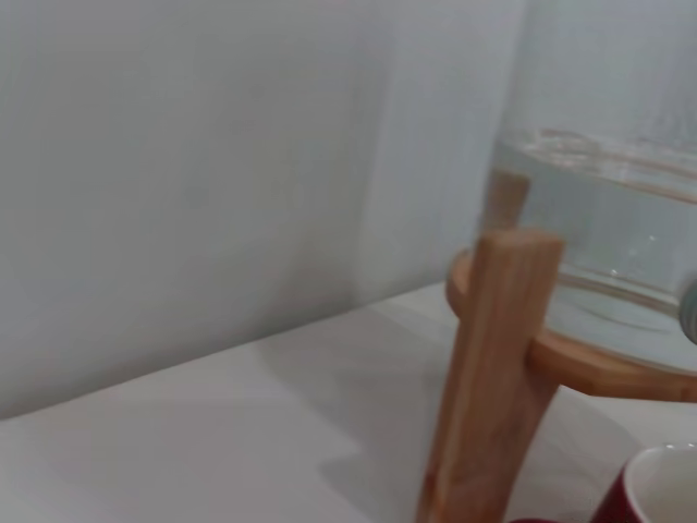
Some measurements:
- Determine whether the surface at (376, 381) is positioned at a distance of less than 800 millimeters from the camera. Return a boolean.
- true
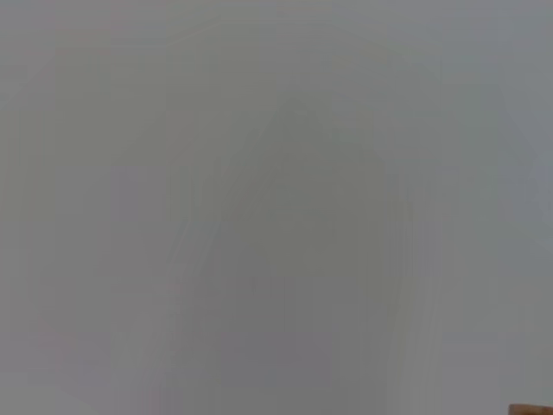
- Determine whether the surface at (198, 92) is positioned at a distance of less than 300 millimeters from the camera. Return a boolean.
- false
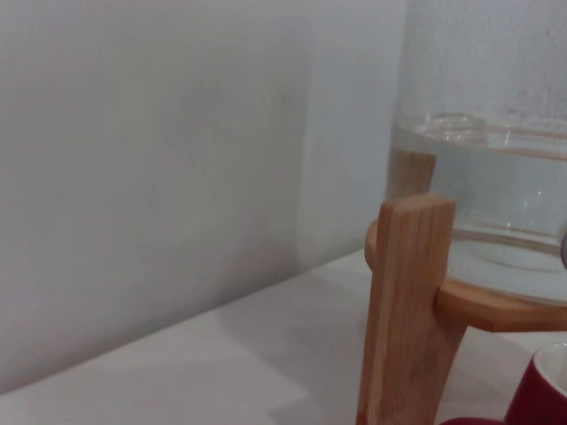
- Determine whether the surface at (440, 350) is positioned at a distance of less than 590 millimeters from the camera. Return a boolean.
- true
